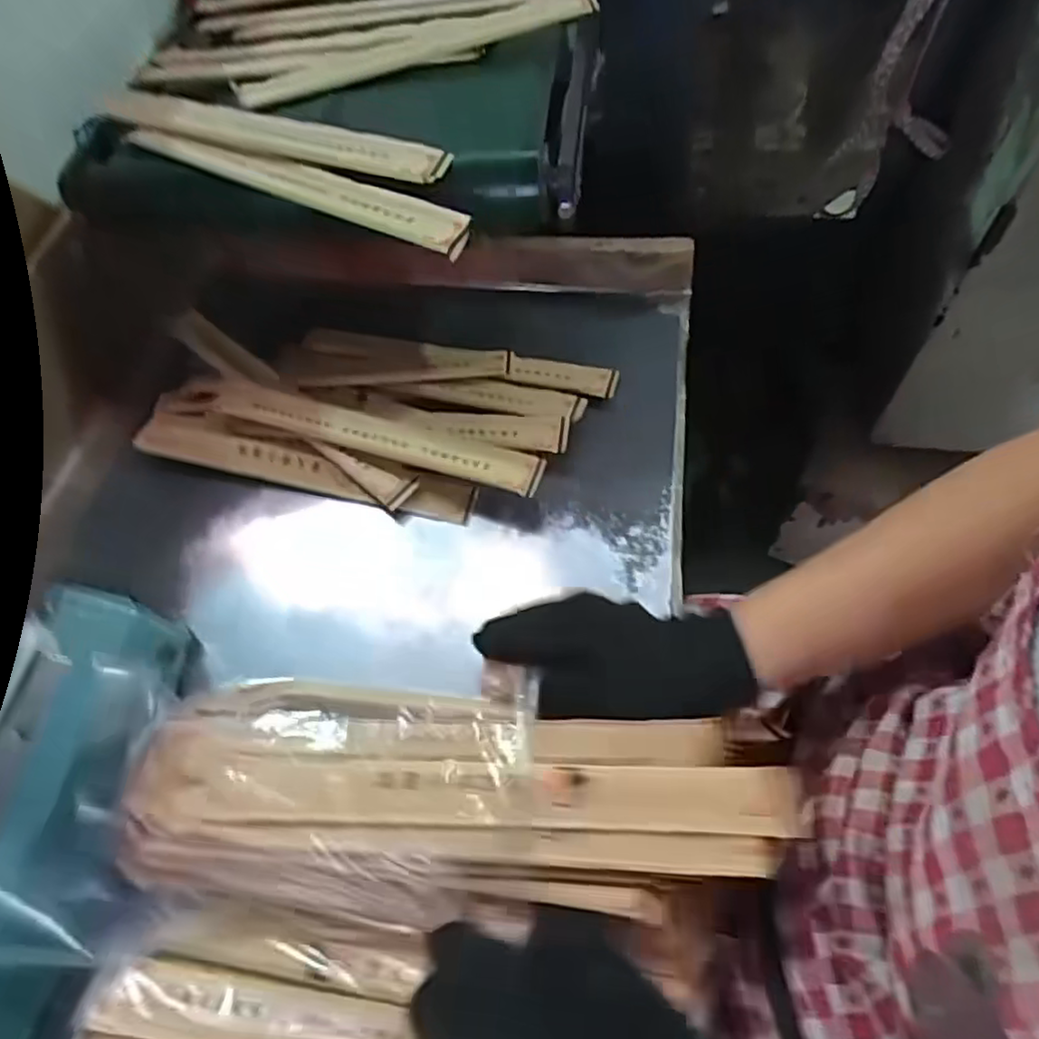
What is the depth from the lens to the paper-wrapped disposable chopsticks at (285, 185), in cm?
43.2
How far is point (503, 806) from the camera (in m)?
0.304
